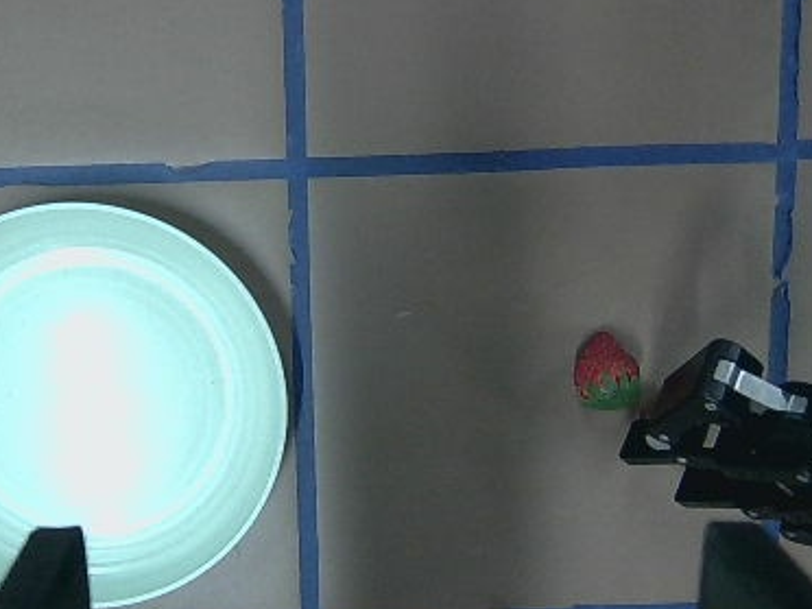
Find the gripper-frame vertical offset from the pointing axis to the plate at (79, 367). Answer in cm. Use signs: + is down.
5.9
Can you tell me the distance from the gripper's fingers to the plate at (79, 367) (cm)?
36.2
